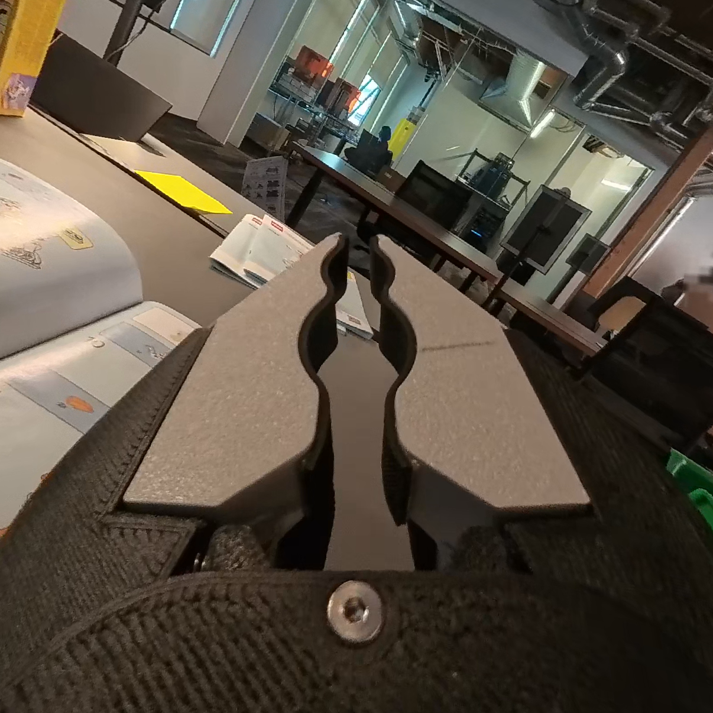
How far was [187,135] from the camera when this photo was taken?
14.272 ft

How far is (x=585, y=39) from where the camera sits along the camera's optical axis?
386.3 cm

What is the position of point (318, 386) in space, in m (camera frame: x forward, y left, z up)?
(0.085, 0.006, -0.004)

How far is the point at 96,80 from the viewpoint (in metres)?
0.518

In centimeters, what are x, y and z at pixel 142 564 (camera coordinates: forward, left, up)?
(6.3, 2.6, -2.4)

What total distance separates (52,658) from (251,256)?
15.30 inches

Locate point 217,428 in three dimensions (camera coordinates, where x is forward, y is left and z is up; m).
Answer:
(0.078, 0.022, -0.010)

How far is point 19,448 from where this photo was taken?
0.544ft

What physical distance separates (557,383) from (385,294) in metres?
0.045

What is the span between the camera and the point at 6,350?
19.4 cm

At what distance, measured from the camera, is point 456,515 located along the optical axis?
7.2cm

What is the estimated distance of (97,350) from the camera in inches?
8.60

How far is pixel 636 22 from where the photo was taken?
3.662m

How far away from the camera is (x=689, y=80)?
162.71 inches
